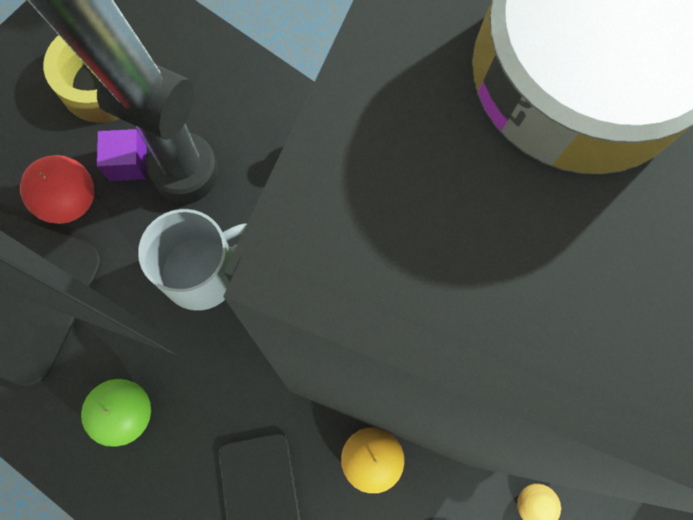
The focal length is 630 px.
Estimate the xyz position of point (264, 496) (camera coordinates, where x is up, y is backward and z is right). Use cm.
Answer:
(-24.5, -65.3, -8.5)

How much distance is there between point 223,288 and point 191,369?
0.099 metres

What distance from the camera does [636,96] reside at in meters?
0.206

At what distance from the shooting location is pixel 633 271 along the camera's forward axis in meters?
0.226

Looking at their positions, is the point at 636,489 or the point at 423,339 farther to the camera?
the point at 636,489

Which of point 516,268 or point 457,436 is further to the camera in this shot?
point 457,436

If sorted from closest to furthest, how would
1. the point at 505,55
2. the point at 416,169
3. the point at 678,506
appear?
the point at 505,55 → the point at 416,169 → the point at 678,506

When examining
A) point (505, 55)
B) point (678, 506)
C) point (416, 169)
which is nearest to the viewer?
point (505, 55)

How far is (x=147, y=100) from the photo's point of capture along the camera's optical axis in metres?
0.546

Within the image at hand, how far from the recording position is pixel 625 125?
20.3 centimetres

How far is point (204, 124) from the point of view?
77.2 cm

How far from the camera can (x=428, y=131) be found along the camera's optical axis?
238 mm

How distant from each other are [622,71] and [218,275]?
19.11 inches

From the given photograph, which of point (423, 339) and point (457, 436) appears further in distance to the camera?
point (457, 436)

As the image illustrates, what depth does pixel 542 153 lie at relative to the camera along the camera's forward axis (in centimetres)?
22.7

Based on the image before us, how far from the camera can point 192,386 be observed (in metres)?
0.688

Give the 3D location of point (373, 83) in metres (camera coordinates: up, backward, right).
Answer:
(0.068, -0.242, 0.011)

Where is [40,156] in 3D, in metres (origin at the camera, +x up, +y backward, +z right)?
(0.124, -0.752, -0.366)

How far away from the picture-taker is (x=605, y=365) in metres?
0.217

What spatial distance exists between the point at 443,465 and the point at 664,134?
53.8cm

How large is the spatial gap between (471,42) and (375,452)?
18.22 inches

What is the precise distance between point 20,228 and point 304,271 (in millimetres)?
612

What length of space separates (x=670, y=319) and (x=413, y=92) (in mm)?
125
